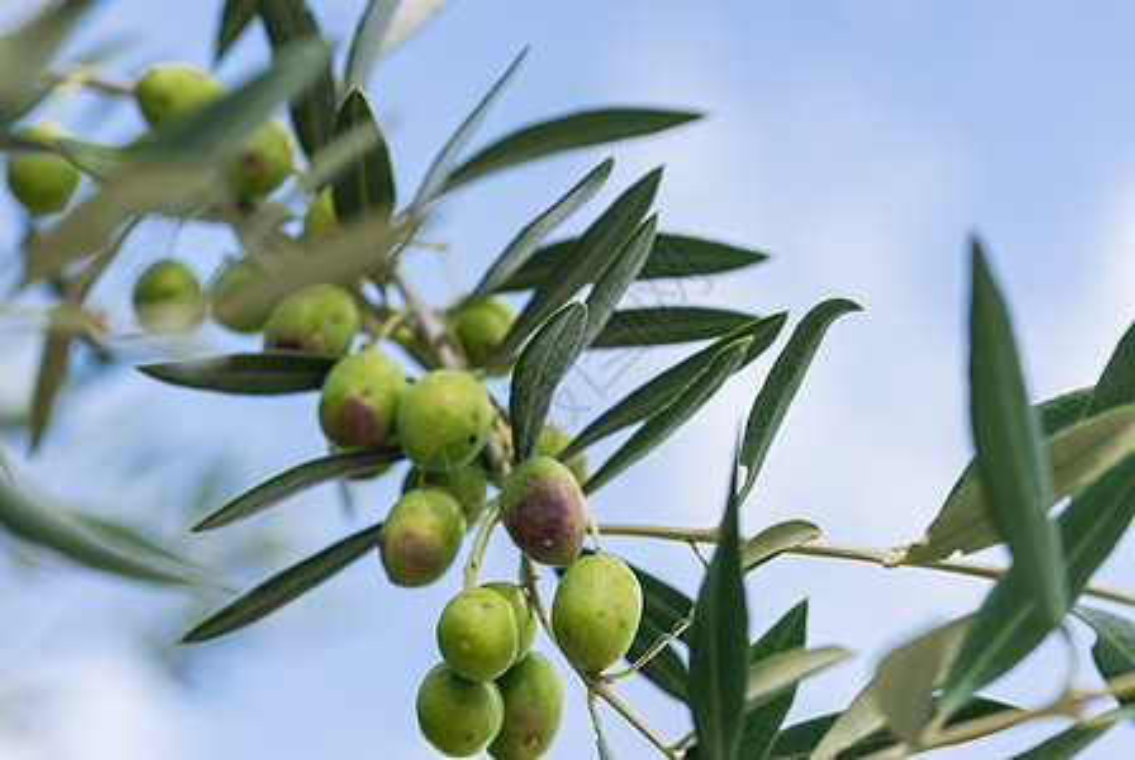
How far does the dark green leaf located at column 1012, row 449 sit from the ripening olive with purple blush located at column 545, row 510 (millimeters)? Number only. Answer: 114
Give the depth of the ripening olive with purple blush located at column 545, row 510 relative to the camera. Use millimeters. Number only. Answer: 382
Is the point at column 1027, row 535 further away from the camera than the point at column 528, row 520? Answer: nope
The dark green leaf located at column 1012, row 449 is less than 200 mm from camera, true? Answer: nope
